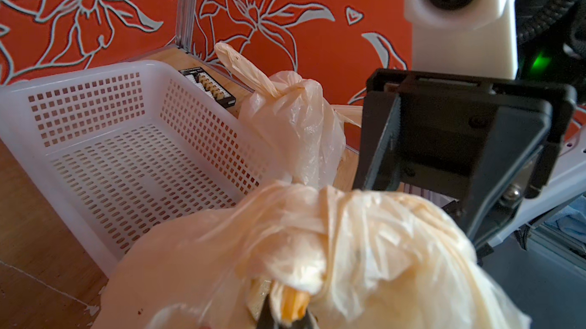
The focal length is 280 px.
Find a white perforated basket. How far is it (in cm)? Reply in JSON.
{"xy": [131, 151], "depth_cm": 49.0}
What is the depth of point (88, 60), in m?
0.626
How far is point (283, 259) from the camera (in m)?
0.083
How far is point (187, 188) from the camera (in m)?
0.475
